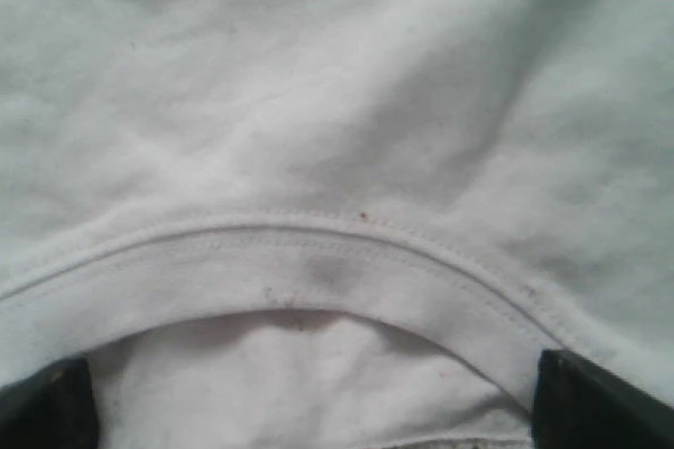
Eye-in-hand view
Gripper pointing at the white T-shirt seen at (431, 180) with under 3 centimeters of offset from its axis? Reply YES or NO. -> NO
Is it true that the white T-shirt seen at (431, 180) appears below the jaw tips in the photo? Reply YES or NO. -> NO
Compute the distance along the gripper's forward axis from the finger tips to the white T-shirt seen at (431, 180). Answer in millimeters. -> 23 millimeters
